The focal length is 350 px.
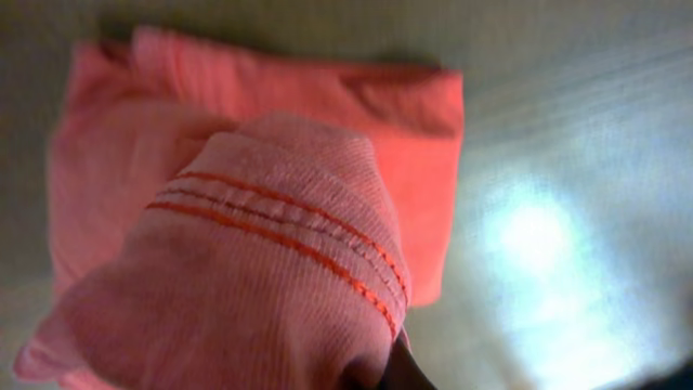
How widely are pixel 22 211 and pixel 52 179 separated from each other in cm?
3.0

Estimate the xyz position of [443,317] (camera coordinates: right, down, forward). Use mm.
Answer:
(79, 101, 290)

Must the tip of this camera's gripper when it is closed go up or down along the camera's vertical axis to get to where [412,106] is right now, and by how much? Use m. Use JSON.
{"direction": "up", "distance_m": 0.090}

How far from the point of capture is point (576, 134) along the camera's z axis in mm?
249

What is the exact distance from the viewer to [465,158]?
0.242m

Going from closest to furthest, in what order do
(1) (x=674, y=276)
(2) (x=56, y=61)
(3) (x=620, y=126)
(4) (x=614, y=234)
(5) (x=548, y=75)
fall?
(2) (x=56, y=61)
(5) (x=548, y=75)
(3) (x=620, y=126)
(4) (x=614, y=234)
(1) (x=674, y=276)

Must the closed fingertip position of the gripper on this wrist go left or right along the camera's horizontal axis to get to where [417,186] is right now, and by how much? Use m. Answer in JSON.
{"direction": "right", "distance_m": 0.049}

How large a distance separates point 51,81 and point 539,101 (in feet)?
0.967

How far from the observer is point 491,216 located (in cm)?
26.2

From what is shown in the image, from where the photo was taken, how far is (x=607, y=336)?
1.085ft

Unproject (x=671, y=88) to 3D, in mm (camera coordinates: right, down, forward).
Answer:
(231, -76, 248)

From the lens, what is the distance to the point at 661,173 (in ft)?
0.895

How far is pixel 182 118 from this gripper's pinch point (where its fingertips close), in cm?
16.1

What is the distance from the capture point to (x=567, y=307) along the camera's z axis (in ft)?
1.012

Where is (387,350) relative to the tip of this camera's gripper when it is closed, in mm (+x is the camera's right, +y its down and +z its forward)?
(9, -4, -28)

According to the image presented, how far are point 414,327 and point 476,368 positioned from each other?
85 millimetres

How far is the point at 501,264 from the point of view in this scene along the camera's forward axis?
28.0cm

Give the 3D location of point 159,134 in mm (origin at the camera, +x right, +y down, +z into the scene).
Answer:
(-107, -34, 199)

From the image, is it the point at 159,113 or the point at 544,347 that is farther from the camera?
the point at 544,347

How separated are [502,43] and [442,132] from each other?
65 millimetres

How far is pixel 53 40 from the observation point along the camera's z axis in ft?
0.600

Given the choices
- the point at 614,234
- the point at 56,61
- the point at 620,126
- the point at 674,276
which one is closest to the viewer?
the point at 56,61

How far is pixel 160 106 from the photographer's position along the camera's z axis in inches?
7.82

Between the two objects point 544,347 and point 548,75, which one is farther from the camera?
point 544,347

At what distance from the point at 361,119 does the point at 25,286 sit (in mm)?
242

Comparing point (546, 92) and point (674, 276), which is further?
point (674, 276)

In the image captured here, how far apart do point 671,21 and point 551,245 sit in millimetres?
171
